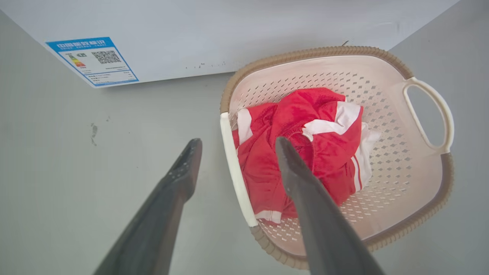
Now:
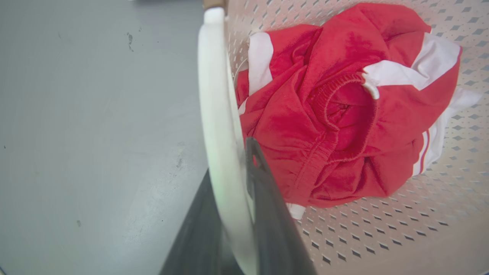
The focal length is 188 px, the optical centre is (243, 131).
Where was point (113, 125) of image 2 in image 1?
[58, 238]
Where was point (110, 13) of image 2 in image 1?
[72, 89]
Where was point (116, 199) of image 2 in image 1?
out of view
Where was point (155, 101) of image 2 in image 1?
[118, 201]
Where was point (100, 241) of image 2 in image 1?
out of view
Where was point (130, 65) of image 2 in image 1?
[88, 153]
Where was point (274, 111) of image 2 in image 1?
moved
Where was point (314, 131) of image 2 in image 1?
moved
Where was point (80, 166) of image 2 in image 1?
out of view
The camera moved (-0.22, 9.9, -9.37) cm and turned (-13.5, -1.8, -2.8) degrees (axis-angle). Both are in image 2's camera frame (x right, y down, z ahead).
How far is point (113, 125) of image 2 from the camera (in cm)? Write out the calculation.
Same point in image 1: (58, 238)
Lens distortion: too large to triangulate
Depth by eye ≈ 41.6 cm
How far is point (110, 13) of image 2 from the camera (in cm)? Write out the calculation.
Same point in image 1: (72, 89)
Lens distortion: too large to triangulate
Depth by eye ≈ 41.5 cm
